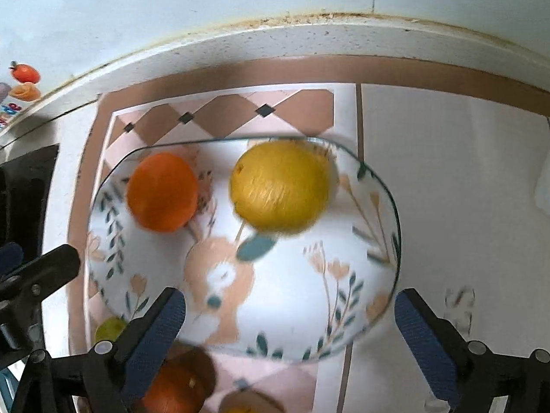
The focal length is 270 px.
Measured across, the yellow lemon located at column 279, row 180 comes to 5.9cm.
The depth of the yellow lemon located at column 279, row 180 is 14.3cm.
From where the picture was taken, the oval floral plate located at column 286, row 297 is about 18.9cm away.
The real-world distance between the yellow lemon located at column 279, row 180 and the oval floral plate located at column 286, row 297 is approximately 9.1cm.
